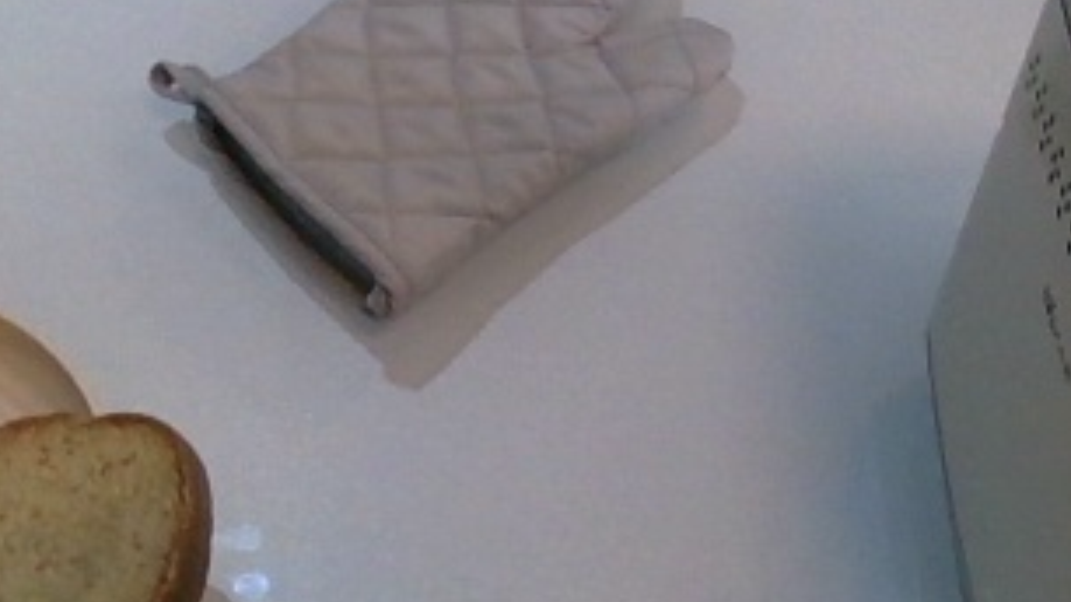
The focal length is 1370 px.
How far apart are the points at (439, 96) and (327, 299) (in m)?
0.10
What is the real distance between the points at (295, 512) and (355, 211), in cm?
12.1
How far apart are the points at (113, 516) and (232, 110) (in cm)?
22.0
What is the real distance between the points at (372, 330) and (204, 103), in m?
0.14
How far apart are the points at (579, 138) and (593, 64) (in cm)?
5.3
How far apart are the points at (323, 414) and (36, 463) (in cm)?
11.9
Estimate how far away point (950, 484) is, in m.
0.47
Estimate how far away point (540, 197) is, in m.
0.56
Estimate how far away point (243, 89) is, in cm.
57.3
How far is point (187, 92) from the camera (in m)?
0.60
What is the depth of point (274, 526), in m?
0.48
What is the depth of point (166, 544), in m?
0.40
